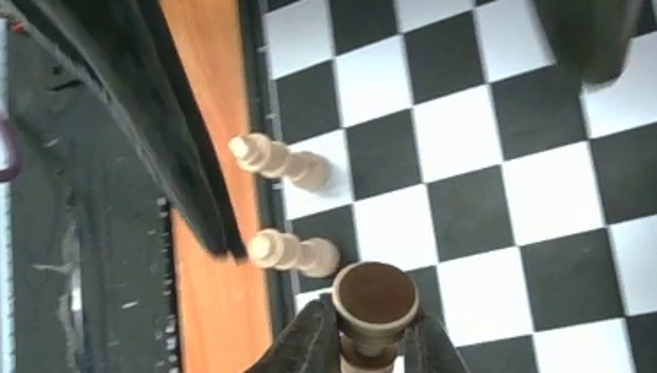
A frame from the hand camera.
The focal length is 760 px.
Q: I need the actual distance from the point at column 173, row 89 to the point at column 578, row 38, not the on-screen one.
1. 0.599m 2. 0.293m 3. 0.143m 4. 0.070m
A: 4
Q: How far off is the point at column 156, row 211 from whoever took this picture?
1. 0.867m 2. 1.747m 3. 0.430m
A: 3
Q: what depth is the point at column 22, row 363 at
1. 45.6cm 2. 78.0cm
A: 1
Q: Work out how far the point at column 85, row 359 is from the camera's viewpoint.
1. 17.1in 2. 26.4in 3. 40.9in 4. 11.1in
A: 1
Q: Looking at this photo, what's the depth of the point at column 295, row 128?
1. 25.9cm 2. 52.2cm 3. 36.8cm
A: 3
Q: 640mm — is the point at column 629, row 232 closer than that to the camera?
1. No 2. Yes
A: 2
